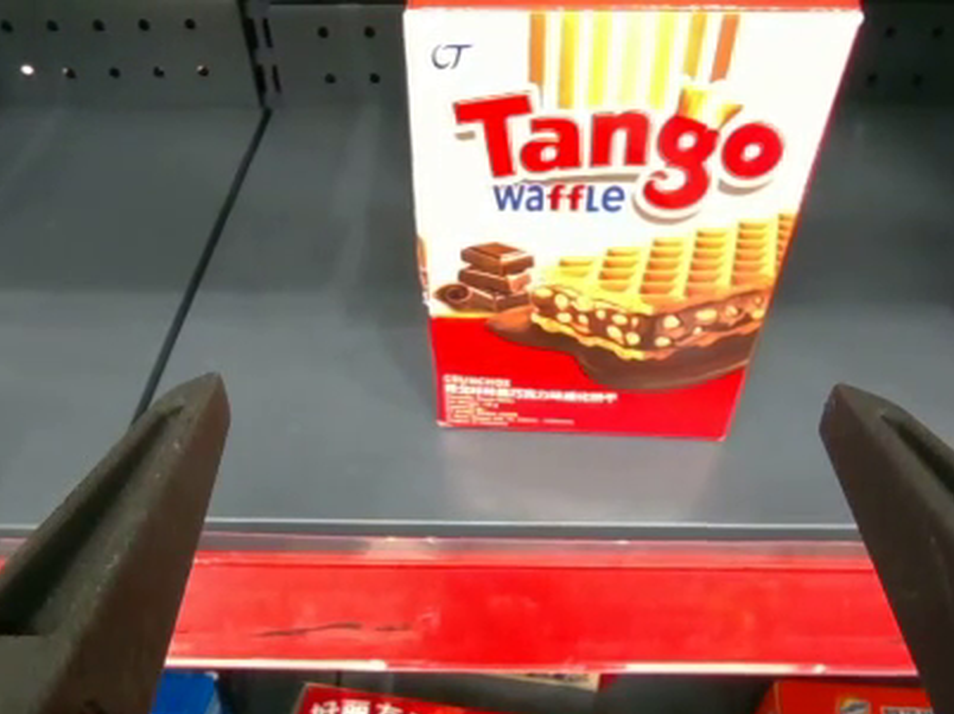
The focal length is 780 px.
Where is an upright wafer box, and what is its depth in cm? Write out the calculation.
Position in the image: (630, 214)
Edge pixels: (416, 220), (798, 220)
Size in pixels = 798 - 416 = 382 px
Real size ≈ 9.7 cm
Depth = focal length · real size / size in pixels = 780 · 9.7 / 382 = 19.8 cm
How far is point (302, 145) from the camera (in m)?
0.394
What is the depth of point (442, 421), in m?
0.261
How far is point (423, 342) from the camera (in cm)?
29.2
